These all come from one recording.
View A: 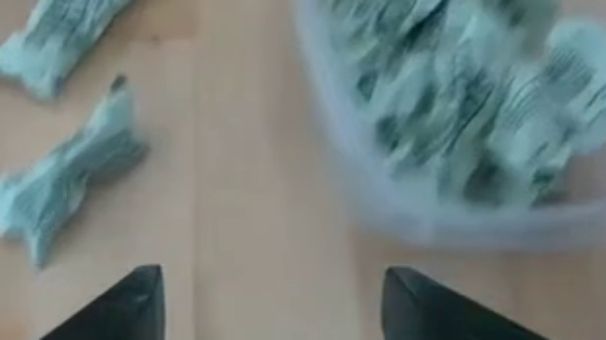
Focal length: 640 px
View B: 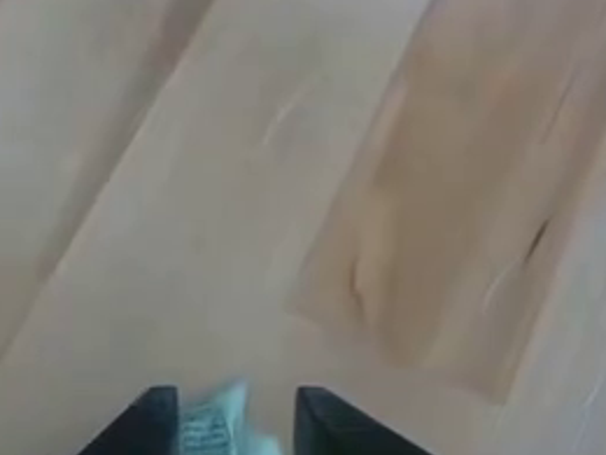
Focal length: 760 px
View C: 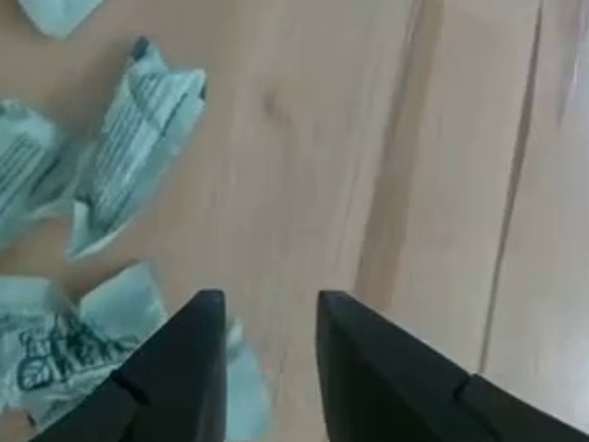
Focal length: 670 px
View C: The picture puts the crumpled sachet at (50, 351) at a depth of fourteen centimetres.
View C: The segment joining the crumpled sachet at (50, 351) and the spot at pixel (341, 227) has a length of eight centimetres.
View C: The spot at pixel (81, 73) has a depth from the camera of sixteen centimetres.
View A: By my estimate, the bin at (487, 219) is nineteen centimetres from the camera.
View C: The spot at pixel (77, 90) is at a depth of sixteen centimetres.
